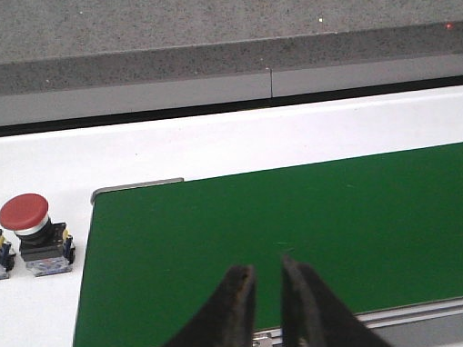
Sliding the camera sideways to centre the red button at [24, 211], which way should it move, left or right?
left
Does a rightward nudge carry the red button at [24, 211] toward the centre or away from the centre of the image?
toward the centre
